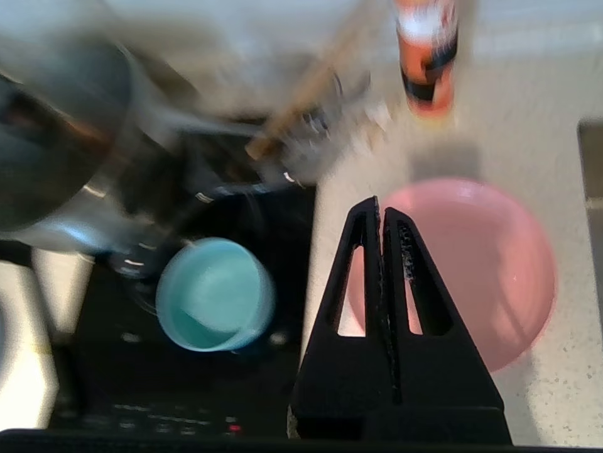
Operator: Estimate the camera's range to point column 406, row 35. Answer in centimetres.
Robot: About 37.5 centimetres.
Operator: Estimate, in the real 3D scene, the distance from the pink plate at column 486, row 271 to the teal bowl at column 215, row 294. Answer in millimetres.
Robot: 294 millimetres or so.
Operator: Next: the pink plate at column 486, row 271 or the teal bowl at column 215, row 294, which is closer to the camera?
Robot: Looks like the pink plate.
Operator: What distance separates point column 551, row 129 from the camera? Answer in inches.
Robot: Estimated at 17.0 inches.
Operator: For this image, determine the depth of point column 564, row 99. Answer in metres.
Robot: The camera is 0.440 metres from point column 564, row 99.
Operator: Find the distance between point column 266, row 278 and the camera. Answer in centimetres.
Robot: The depth is 44.9 centimetres.
